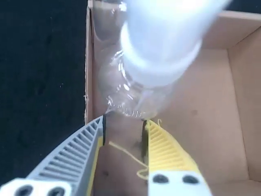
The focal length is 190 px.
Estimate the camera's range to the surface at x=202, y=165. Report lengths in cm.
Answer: 17.2
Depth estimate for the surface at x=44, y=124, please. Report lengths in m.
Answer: 0.164
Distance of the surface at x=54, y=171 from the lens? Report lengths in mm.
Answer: 83
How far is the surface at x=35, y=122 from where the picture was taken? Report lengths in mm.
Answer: 163
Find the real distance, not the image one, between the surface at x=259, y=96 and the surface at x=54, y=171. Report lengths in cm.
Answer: 17.8
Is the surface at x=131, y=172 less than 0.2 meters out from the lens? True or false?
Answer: true
